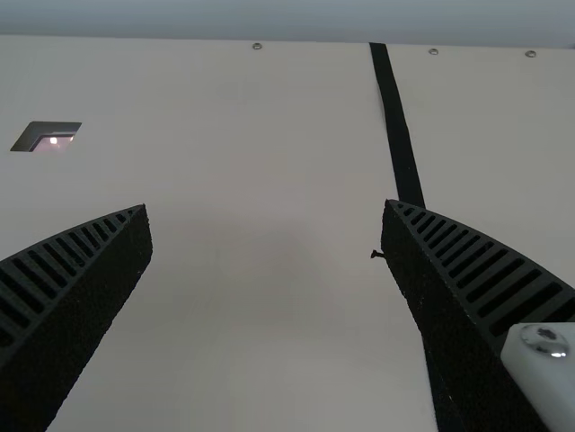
What's the depth of the point at <55, 80> in this frame? Round it. Use a full sentence.
Answer:
Judging by eye, the point at <55, 80> is 46 cm from the camera.
Identify whichever of the black strip at pixel <394, 126> and the point at <383, 413> lies farther from the camera. Use a full sentence.
Answer:
Given the black strip at pixel <394, 126> and the point at <383, 413>, the farther one from the lens is the black strip at pixel <394, 126>.
What is the distance between the camera and the point at <205, 118>? Round it. Use a full sentence.
Answer:
From the lens, the point at <205, 118> is about 41 cm away.
